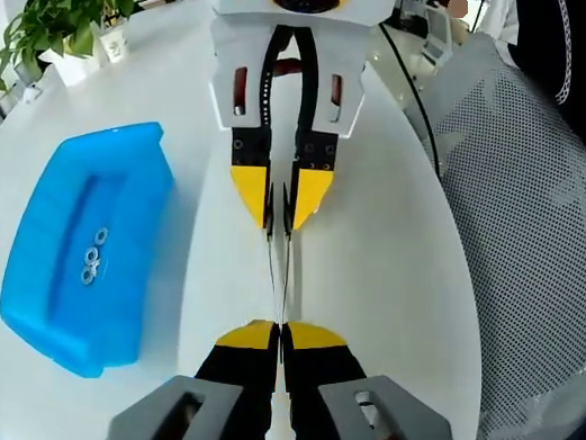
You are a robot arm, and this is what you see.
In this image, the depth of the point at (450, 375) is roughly 4.6 inches.
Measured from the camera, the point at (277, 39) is 3.8 inches away.
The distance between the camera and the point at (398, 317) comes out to 5.5 inches.
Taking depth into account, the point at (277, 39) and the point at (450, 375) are 9.5 inches apart.
